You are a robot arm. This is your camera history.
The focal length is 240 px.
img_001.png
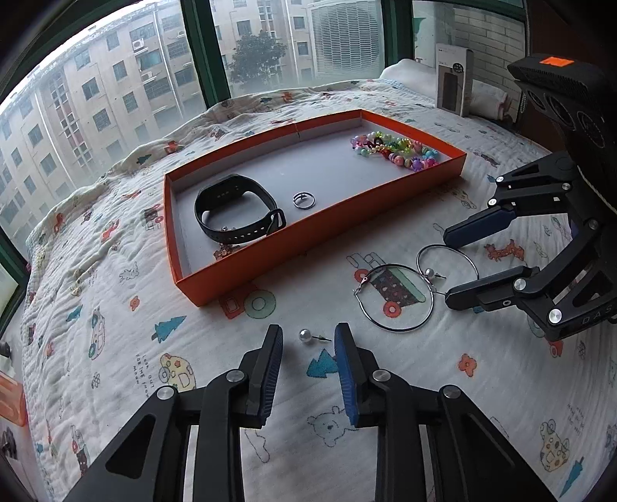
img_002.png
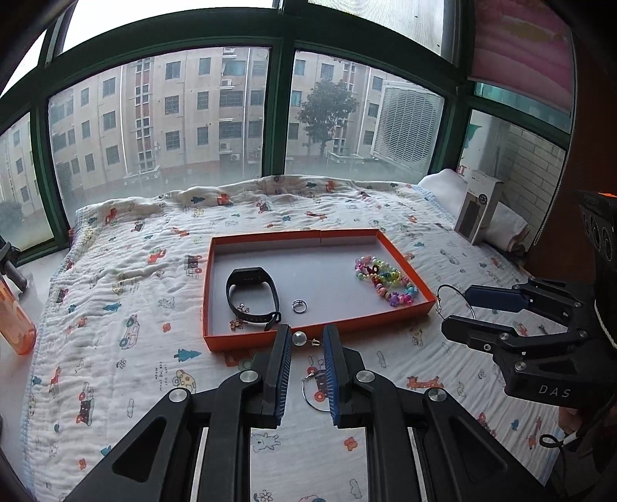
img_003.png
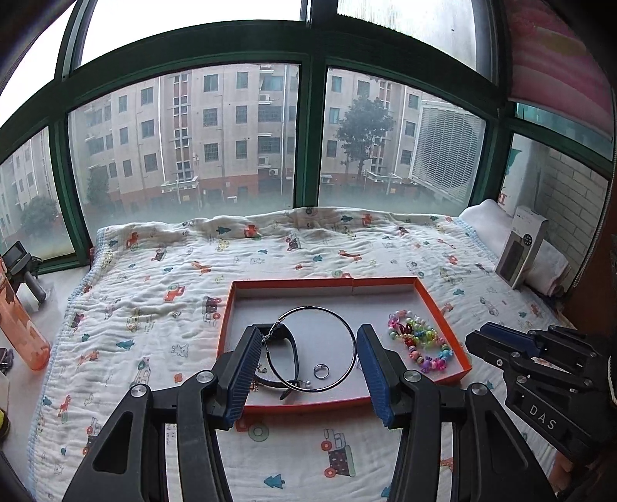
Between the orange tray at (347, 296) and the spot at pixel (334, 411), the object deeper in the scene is the orange tray at (347, 296).
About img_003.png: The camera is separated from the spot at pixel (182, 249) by 433 millimetres.
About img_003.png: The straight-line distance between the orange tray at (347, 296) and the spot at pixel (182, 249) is 334 millimetres.
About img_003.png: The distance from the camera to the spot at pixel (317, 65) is 337 millimetres.
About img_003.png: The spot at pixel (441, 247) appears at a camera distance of 511 millimetres.
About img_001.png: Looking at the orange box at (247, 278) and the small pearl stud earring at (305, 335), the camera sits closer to the small pearl stud earring.
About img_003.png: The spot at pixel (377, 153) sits 516 millimetres from the camera.
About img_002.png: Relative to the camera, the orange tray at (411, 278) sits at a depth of 347 millimetres.
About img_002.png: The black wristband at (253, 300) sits 304 millimetres from the camera.
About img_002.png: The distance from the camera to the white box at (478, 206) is 452 millimetres.
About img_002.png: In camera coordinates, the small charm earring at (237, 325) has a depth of 267 millimetres.
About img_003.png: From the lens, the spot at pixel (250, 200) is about 513 millimetres away.
